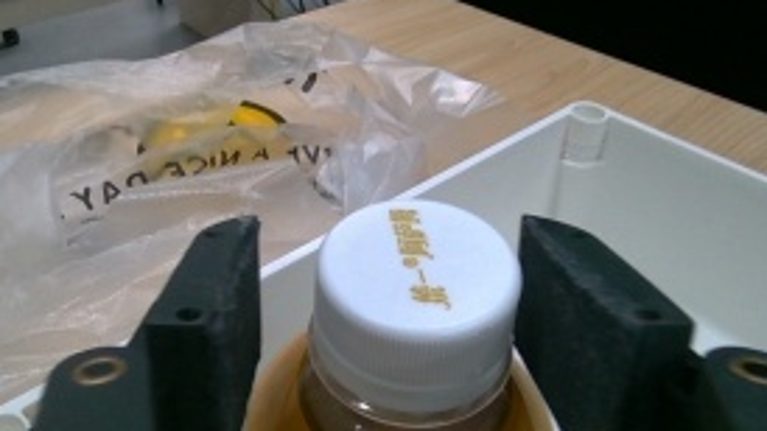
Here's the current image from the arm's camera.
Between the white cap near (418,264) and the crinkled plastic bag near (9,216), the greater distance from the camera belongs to the crinkled plastic bag.
